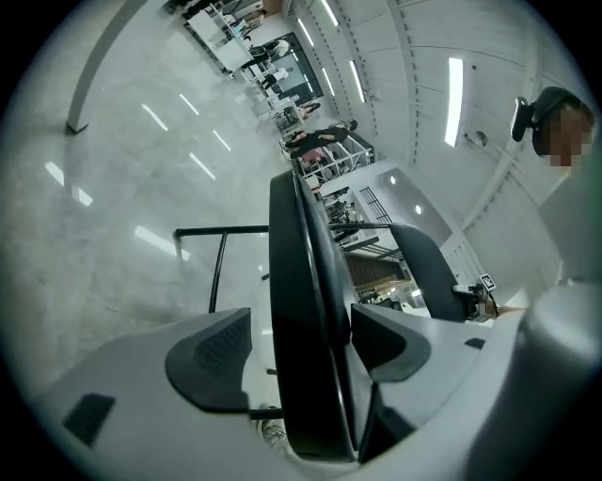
Would you say the spot at pixel (x=266, y=131) is behind the spot at pixel (x=265, y=256), depth-wise, from the camera's view? (Y/N)
Y
How much distance separates the camera from the spot at pixel (x=241, y=213)? Report lengths in centimetres. Digits only.
72.2
Could you estimate how far the spot at pixel (x=191, y=156) is from the camera? Report lengths in centimetres. Digits only.
48.0
Need depth of the spot at pixel (x=429, y=192) from the camera. Report lengths in centimetres. Digits only.
245.8
Hey, which is nearer the camera, the spot at pixel (x=264, y=292) or the spot at pixel (x=191, y=207)?
spot at pixel (x=191, y=207)
